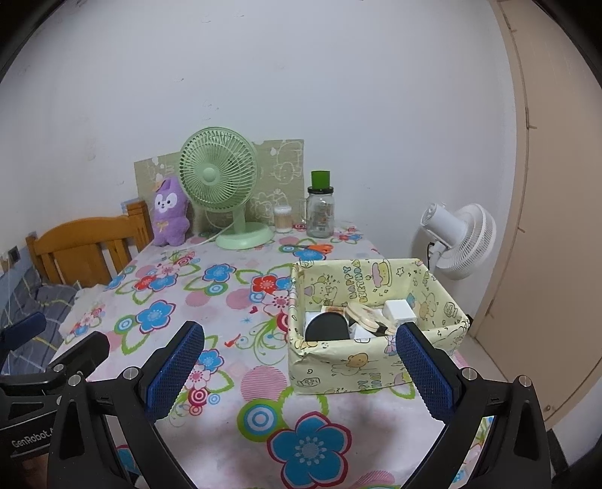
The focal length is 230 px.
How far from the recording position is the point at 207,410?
0.213 meters

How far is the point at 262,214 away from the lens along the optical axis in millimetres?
756

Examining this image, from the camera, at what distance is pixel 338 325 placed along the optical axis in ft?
0.835

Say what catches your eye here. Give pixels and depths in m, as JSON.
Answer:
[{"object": "counter", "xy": [233, 380], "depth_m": 0.258}, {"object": "white adapter", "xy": [399, 312], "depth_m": 0.313}, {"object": "green fan", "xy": [222, 176], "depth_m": 0.481}, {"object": "green lid", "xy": [320, 180], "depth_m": 0.593}, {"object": "purple plush toy", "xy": [170, 212], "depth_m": 0.617}, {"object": "yellow paper-covered box", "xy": [372, 361], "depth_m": 0.195}]

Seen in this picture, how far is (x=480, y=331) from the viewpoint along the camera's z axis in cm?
103.3

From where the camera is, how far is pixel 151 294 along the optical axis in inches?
16.62

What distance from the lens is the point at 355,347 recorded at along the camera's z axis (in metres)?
0.188

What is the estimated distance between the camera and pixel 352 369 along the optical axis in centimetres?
20.6

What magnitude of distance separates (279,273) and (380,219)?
488mm

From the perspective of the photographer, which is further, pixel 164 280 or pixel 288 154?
pixel 288 154

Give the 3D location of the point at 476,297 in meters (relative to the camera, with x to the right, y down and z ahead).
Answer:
(1.018, 0.229, 1.037)

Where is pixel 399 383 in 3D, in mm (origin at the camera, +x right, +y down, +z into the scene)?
(120, 150, 230)

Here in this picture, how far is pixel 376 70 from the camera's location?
553 mm

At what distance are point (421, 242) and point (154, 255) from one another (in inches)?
38.14

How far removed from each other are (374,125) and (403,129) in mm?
114

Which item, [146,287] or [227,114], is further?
[227,114]
